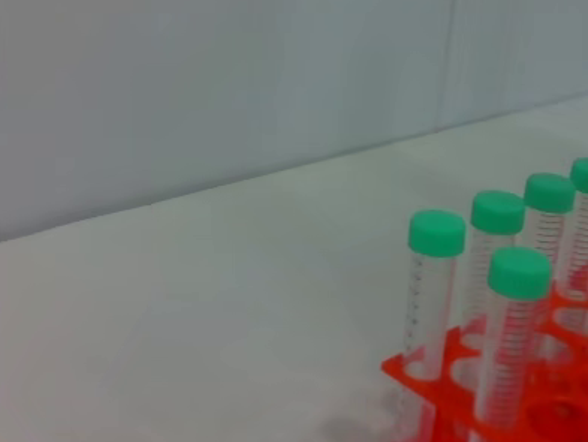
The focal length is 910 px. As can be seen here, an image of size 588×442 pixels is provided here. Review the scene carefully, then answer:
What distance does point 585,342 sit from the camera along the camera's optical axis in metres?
0.400

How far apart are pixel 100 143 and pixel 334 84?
19.3 centimetres

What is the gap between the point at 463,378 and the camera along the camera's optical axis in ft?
1.192

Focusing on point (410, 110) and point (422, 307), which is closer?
point (422, 307)

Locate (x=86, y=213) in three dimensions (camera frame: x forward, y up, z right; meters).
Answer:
(0.592, 0.005, -0.133)

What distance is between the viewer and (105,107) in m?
0.568

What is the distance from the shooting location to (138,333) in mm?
473

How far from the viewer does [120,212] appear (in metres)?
0.601

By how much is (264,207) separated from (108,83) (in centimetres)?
13.3

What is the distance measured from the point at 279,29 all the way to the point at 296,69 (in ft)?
0.124

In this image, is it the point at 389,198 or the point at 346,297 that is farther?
the point at 389,198

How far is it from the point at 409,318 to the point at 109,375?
0.160m

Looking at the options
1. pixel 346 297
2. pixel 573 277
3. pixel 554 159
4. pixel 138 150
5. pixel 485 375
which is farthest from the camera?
pixel 554 159

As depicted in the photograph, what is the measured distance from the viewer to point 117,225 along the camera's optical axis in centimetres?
58.0

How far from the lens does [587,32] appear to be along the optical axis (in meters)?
0.871

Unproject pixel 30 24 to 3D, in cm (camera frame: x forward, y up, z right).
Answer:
(51.7, 11.0, -14.7)

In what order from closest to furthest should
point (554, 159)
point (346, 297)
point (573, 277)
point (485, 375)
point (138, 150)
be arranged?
point (485, 375) → point (573, 277) → point (346, 297) → point (138, 150) → point (554, 159)

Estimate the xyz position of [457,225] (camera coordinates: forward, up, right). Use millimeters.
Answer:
(334, -2, 60)

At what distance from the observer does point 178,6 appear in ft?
1.870

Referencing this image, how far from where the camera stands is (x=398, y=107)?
0.741 meters

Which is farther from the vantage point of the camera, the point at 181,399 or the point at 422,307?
the point at 181,399

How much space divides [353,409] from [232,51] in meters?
0.281

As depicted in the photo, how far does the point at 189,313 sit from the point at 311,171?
0.721 feet
